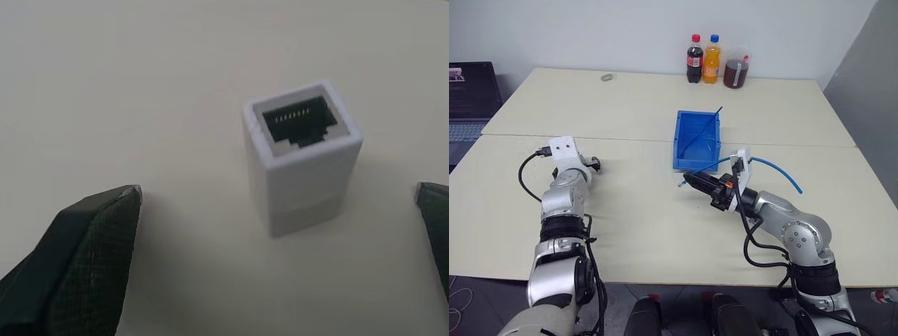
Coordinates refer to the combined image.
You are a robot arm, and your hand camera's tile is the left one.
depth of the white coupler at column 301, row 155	8.2 centimetres
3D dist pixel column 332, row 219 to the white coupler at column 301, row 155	3.2 centimetres
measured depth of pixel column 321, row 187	9.2 centimetres
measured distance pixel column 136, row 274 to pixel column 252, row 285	2.9 centimetres
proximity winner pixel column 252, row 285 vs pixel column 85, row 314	pixel column 85, row 314
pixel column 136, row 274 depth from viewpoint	10.2 centimetres
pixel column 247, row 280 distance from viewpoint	9.9 centimetres
